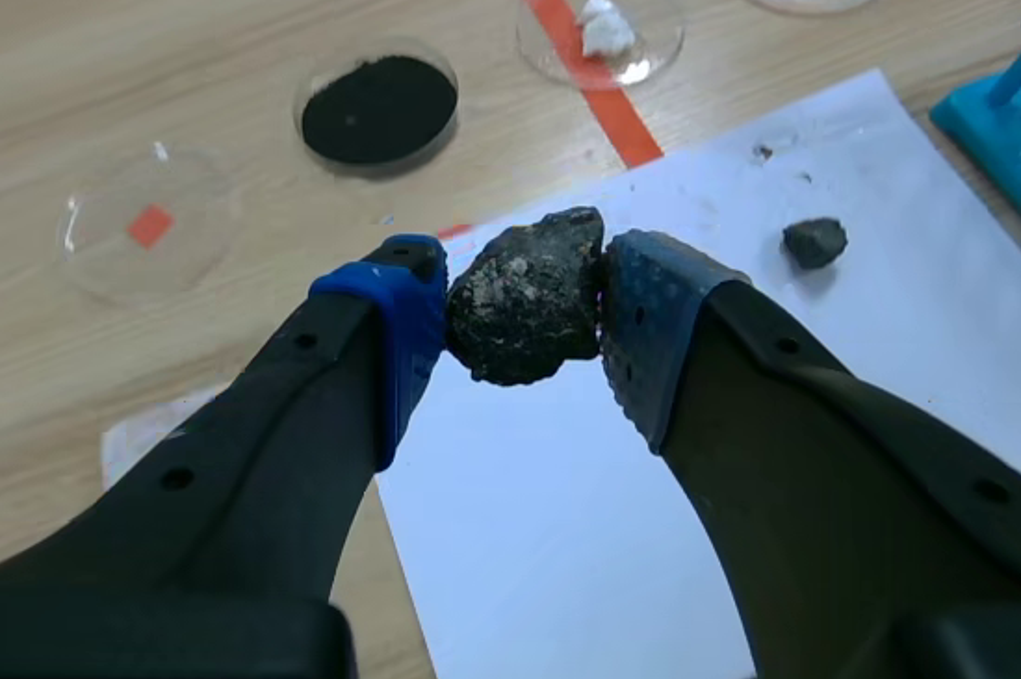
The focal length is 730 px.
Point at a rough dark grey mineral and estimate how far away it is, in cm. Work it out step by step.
Location: (520, 314)
Endpoints: (525, 227), (525, 383)
Size in pixels = 383 − 227 = 156 px
True size ≈ 2.9 cm
Distance from the camera = focal length × true size ÷ size in pixels = 730 × 2.9 ÷ 156 = 13.6 cm
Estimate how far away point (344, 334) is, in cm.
10.1
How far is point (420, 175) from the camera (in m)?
0.370
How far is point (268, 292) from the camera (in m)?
0.349
